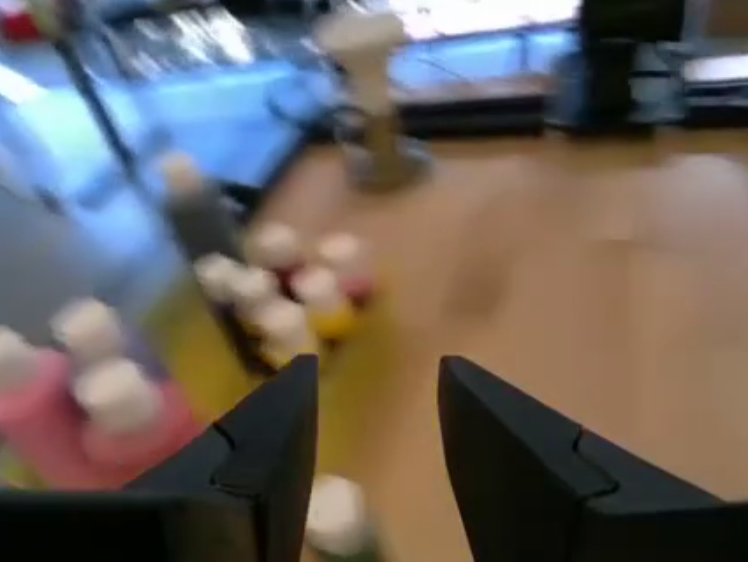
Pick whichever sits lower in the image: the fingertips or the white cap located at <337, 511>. The white cap located at <337, 511>
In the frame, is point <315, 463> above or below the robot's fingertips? Below
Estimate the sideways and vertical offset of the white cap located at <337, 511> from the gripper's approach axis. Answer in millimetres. Left 5 mm, then down 124 mm
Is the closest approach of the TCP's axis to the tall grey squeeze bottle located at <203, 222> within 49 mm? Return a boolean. False
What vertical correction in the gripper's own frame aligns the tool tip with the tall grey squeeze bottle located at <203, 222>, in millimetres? Down 49 mm
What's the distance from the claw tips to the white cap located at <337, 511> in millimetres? 160 mm
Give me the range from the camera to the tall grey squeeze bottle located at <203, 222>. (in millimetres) 423 mm
